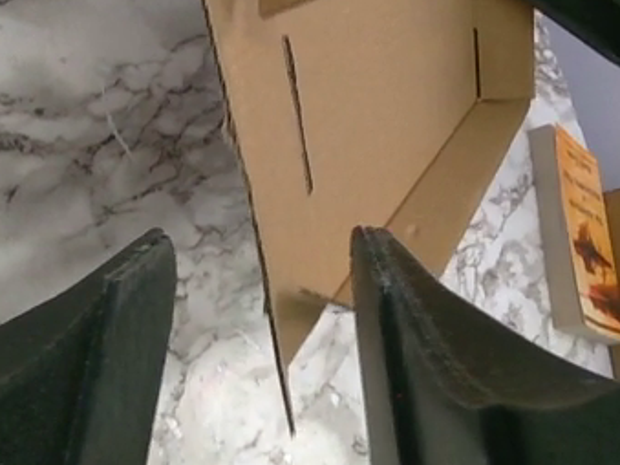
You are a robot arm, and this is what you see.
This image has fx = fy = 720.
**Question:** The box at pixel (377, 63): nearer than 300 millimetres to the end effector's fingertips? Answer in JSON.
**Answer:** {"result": true}

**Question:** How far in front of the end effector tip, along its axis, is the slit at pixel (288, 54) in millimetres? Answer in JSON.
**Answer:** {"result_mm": 70}

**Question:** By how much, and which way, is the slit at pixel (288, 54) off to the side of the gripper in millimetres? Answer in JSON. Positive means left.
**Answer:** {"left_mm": -5}

